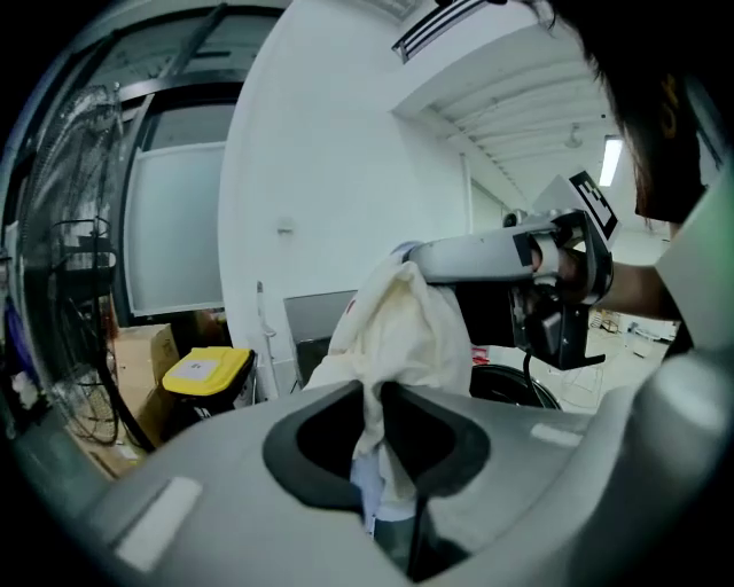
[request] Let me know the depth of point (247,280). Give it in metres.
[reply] 0.83 m.
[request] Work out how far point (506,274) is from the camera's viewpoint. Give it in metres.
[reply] 0.08 m.
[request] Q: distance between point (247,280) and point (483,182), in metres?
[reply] About 3.20 m.
